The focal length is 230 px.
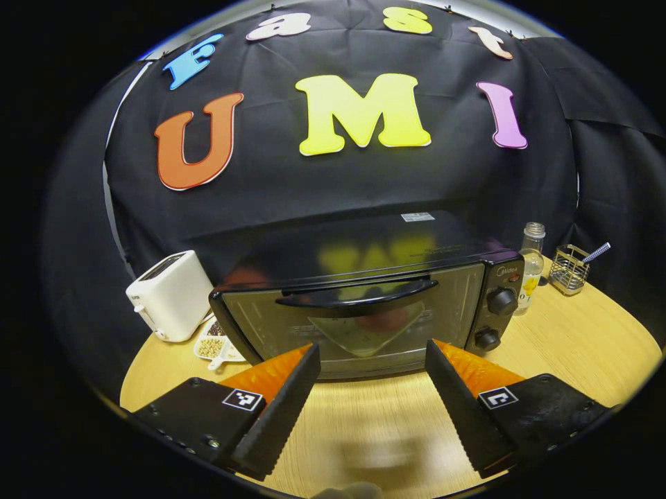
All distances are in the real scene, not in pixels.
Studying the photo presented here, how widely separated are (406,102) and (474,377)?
64.2 cm

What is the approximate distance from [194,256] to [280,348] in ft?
1.29

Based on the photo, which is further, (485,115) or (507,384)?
(485,115)

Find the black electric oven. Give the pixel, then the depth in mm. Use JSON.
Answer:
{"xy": [363, 305], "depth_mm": 162}

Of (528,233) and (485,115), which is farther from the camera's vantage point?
(485,115)

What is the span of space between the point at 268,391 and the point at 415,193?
54.4cm

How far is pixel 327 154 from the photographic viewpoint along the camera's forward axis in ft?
1.62

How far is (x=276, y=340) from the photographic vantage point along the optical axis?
0.733ft

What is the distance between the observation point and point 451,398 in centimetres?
7.5

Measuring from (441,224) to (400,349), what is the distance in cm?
19.2

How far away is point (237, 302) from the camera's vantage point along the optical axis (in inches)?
7.82

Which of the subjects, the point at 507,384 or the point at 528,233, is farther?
the point at 528,233

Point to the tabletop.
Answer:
[557,339]

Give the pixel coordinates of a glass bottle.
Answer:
(531, 267)

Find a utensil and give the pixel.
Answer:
(571, 267)

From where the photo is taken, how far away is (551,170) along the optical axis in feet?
1.46

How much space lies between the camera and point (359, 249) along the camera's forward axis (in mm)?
238

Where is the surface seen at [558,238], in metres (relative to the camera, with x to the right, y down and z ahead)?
(0.878, -0.062, 0.534)

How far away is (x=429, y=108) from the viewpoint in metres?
0.44

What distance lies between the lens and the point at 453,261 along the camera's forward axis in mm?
175

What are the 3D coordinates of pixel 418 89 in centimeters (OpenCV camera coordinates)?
(20.2, -50.5, 42.2)

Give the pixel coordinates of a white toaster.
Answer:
(168,294)
